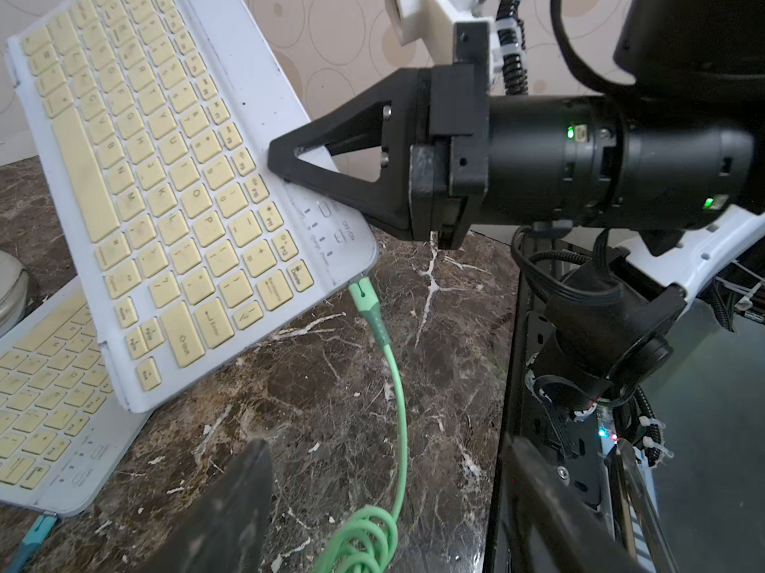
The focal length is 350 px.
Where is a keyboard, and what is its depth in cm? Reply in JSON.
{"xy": [157, 96], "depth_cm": 20.1}
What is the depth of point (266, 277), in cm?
17.4
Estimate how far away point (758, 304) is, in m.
0.508
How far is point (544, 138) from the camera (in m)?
0.144
